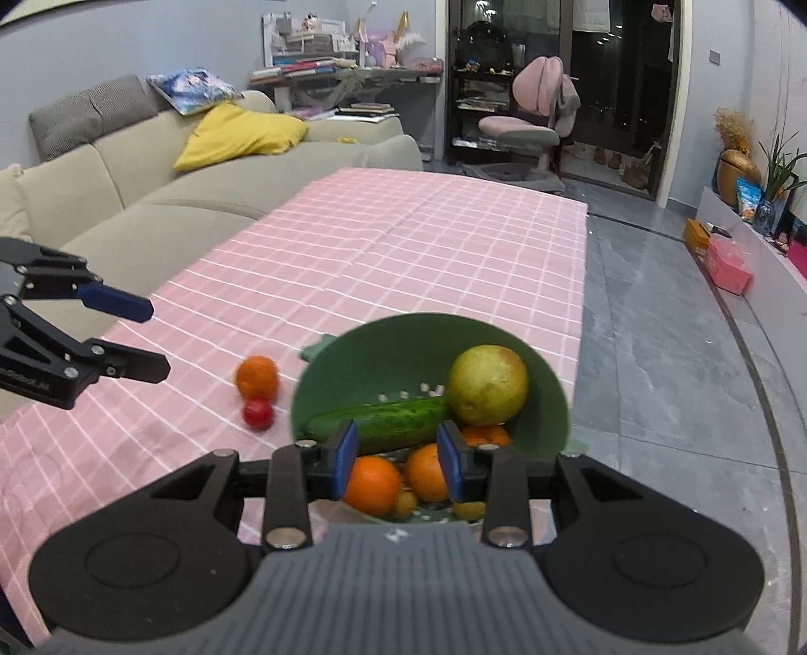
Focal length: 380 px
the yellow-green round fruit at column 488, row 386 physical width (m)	0.061
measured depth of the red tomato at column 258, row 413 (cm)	32.1
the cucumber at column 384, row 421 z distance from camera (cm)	25.9
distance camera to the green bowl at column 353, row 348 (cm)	31.7
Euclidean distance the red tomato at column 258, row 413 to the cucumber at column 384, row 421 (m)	0.131
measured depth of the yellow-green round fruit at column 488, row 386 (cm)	26.2
